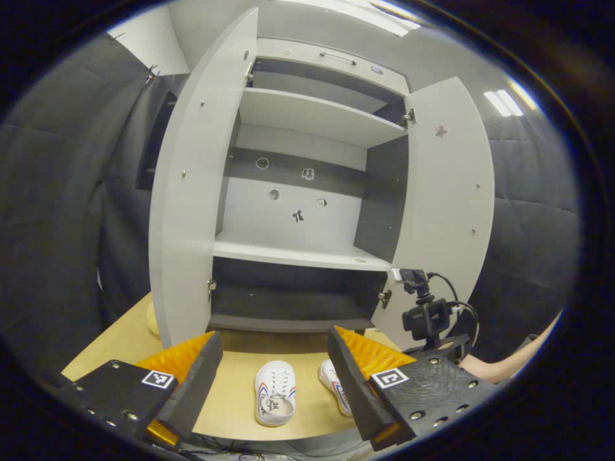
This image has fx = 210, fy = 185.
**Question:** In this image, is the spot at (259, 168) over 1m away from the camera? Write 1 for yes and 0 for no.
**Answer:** 0

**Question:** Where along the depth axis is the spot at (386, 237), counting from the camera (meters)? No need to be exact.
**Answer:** 0.57

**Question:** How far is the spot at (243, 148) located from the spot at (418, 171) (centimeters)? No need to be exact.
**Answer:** 52

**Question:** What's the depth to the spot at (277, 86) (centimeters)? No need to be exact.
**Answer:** 55

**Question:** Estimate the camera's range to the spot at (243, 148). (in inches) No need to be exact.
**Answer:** 23

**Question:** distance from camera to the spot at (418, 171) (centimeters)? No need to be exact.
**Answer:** 46

